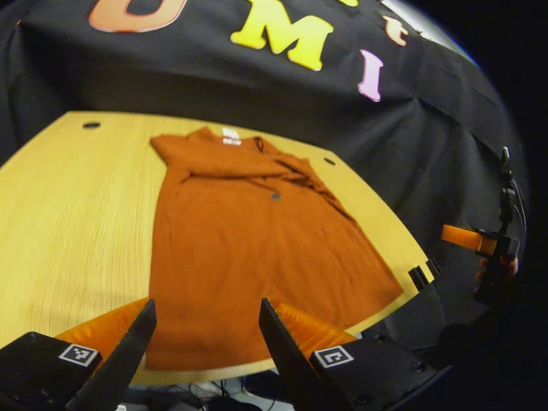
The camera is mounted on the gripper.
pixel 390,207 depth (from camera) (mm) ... 1101
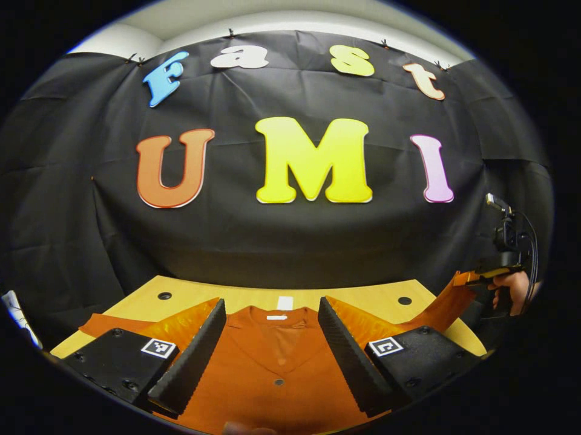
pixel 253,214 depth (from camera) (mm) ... 586
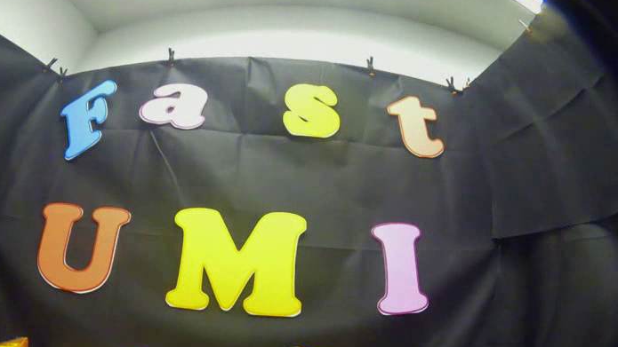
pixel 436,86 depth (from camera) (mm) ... 1210
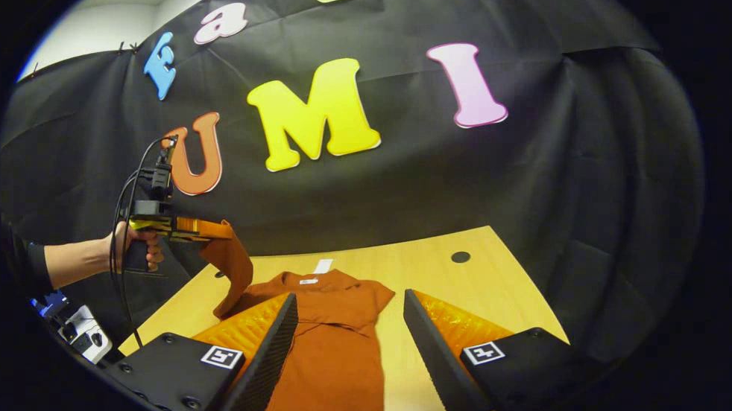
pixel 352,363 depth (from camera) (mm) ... 375
